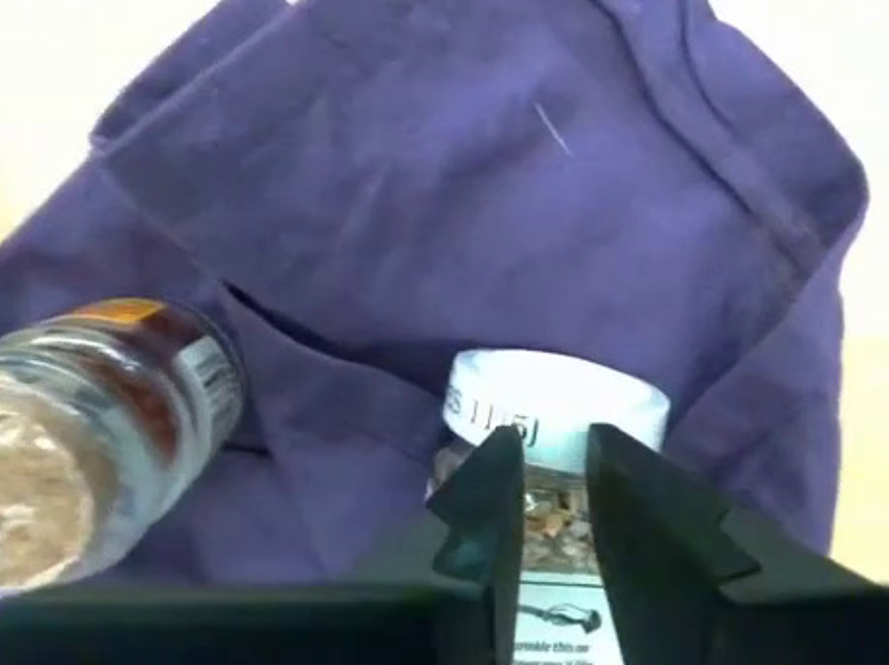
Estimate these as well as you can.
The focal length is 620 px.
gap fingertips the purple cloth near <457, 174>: 57 mm.
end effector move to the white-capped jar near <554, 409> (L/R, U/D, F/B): Left by 0 mm, up by 8 mm and back by 0 mm.
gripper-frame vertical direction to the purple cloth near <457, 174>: Up.
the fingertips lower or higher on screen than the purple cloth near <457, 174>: Lower.
